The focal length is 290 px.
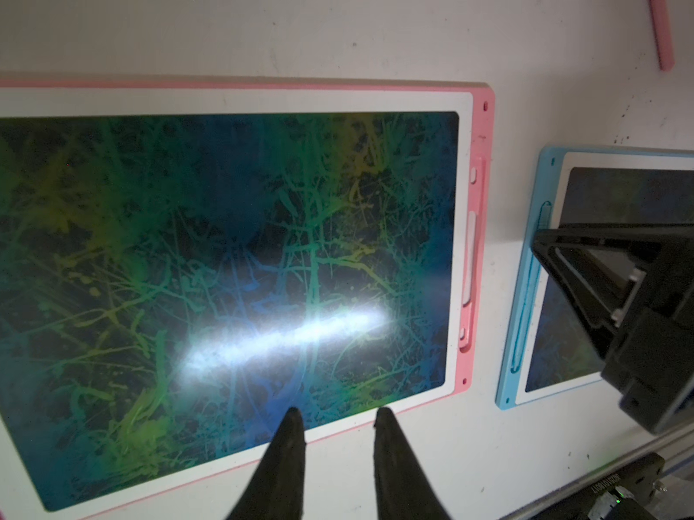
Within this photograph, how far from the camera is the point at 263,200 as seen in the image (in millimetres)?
139

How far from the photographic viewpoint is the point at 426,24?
0.146m

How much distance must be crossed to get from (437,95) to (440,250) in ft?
0.267

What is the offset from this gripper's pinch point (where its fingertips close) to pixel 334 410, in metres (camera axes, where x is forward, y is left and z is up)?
(0.089, 0.006, -0.039)

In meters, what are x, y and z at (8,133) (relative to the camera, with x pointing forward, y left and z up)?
(0.103, 0.125, 0.044)

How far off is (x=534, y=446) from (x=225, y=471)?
0.272 meters

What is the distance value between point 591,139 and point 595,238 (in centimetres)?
7.6

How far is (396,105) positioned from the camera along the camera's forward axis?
15.0 cm

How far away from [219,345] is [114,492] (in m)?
0.092

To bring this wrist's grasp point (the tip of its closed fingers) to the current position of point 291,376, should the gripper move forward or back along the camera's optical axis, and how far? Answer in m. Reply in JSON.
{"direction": "forward", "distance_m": 0.073}

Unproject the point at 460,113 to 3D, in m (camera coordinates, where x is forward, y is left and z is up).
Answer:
(0.163, -0.063, 0.076)

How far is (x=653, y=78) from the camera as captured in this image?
0.210 metres

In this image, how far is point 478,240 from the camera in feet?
0.625

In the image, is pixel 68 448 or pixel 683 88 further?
pixel 683 88

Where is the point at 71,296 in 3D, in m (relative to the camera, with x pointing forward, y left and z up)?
(0.122, 0.119, -0.015)

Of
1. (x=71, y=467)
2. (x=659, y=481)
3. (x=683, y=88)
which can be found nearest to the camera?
(x=71, y=467)

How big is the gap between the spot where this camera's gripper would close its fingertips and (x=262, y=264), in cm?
8.1

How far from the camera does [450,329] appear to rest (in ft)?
0.659

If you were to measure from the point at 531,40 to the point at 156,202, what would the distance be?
0.708ft

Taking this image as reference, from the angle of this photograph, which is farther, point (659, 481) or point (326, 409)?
point (659, 481)

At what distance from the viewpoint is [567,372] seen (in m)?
0.260

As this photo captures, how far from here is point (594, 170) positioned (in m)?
0.209

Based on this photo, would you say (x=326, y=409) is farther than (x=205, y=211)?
Yes

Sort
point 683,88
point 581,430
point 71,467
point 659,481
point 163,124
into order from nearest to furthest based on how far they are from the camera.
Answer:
point 163,124 → point 71,467 → point 683,88 → point 581,430 → point 659,481

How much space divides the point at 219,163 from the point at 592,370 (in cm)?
34.4

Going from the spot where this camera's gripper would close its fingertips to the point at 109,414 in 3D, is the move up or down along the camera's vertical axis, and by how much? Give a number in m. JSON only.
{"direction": "down", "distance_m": 0.021}

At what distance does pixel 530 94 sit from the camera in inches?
6.98
